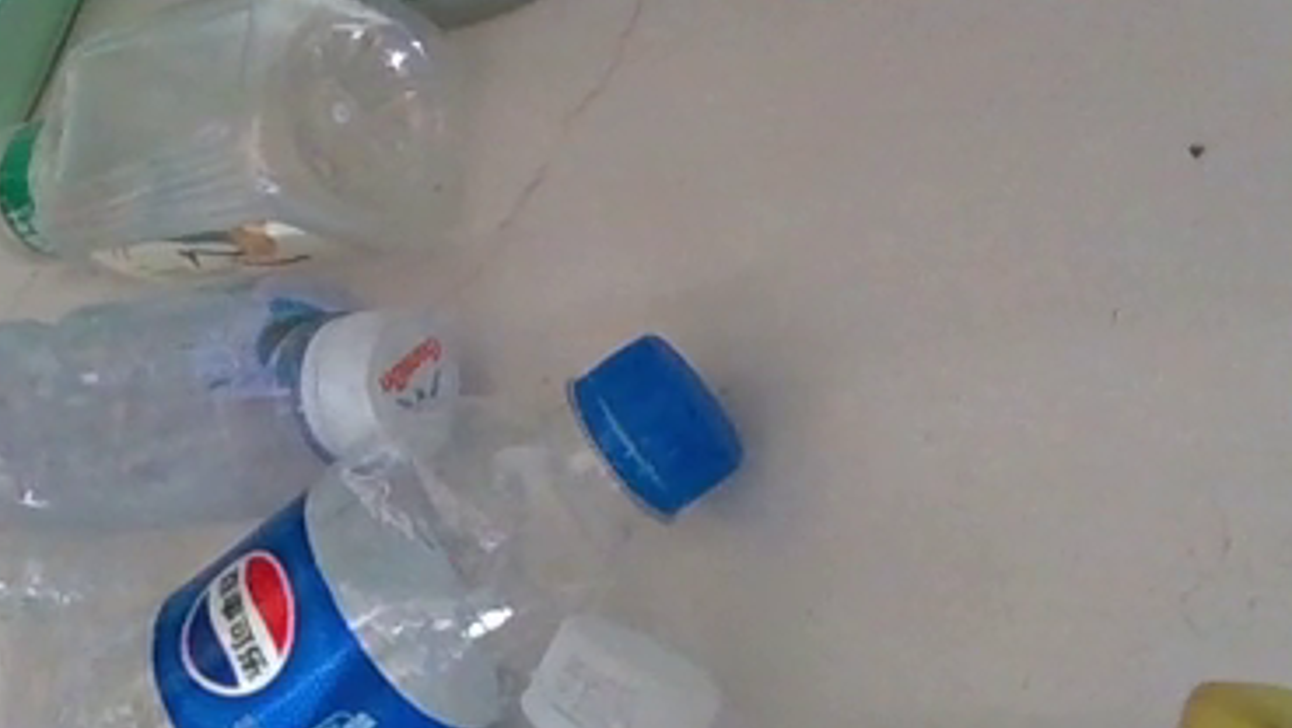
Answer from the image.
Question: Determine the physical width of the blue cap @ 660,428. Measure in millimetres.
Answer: About 22 millimetres across.

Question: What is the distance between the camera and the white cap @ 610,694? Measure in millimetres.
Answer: It's 221 millimetres away.

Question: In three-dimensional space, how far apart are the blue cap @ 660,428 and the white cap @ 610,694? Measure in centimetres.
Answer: Roughly 4.7 centimetres.

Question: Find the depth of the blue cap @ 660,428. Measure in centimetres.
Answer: The camera is 24.2 centimetres from the blue cap @ 660,428.

